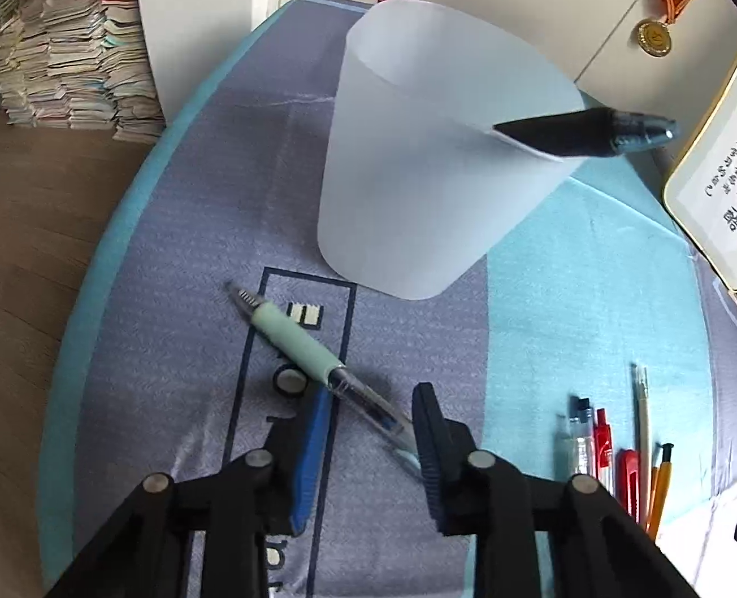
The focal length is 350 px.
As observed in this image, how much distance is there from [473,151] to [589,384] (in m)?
0.149

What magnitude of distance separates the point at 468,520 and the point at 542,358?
107 millimetres

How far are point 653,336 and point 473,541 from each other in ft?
0.591

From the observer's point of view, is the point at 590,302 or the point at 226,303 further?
the point at 590,302

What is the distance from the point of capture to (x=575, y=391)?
14.9cm

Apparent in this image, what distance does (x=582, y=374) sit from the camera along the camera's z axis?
6.02 inches

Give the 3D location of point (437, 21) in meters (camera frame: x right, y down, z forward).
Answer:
(0.022, -0.090, 0.084)

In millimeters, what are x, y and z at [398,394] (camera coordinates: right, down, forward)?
(12, 37, 132)

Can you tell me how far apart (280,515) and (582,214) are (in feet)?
0.768

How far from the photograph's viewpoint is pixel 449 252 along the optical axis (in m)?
0.109

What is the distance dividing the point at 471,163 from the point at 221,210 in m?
0.115

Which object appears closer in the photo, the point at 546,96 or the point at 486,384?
the point at 546,96

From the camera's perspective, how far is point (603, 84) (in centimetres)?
41.0

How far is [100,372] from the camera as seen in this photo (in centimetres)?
10.7

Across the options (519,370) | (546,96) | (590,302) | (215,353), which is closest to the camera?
(546,96)

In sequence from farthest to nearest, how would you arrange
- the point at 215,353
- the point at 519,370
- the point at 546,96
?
1. the point at 519,370
2. the point at 215,353
3. the point at 546,96

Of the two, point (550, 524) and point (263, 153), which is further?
point (263, 153)

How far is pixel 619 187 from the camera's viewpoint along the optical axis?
223 millimetres

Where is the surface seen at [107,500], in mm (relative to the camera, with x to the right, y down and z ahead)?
(-103, 78, 89)

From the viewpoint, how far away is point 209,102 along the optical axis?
0.537ft

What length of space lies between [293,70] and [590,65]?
0.522m

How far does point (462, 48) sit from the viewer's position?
95mm

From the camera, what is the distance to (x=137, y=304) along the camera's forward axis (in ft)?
0.393
